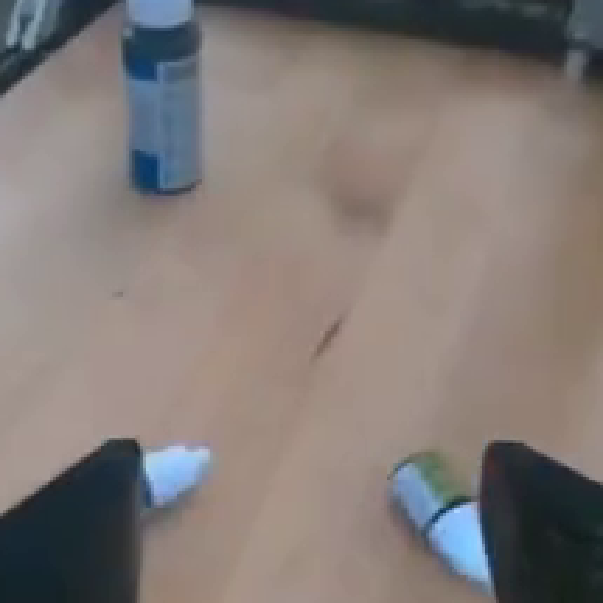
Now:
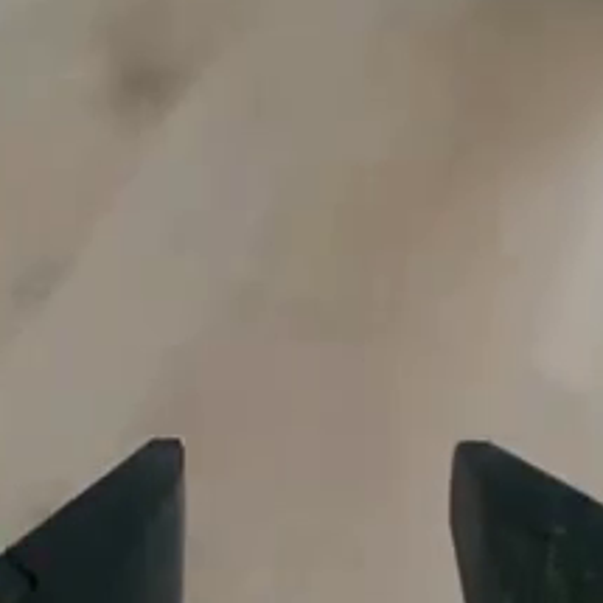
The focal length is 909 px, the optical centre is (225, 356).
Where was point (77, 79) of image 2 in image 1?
[311, 210]
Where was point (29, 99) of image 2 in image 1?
[281, 224]
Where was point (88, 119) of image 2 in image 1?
[328, 233]
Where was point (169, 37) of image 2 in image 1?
[370, 180]
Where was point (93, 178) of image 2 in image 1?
[345, 269]
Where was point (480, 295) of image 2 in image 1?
out of view
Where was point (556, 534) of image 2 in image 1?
on the gripper
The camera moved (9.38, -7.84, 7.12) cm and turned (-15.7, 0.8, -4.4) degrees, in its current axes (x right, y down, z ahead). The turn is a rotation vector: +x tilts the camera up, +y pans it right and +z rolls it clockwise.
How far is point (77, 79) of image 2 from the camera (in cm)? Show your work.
Match in image 1: (311, 210)
Lens distortion: small
Corrected for the turn = (311, 210) rotated by (15.7, -0.8, 4.4) degrees = (327, -56)
Shift in x = 327 − 77 = 250 px
Pixels from centre = 327 − 225 = 102 px
Depth = (focal length × move right − pixels from centre × move ahead) / shift = (909 × 9.38 − 102 × 7.12) / 250 = (8526.42 − 726.24) / 250 = 7800.18 / 250 = 31.2 cm
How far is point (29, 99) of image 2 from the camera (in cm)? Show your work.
Match in image 1: (281, 224)
Lens distortion: small
Corrected for the turn = (281, 224) rotated by (15.7, -0.8, 4.4) degrees = (293, -43)
Shift in x = 293 − 29 = 264 px
Pixels from centre = 293 − 225 = 68 px
Depth = (focal length × move right − pixels from centre × move ahead) / shift = (909 × 9.38 − 68 × 7.12) / 264 = (8526.42 − 484.16) / 264 = 8042.26 / 264 = 30.5 cm
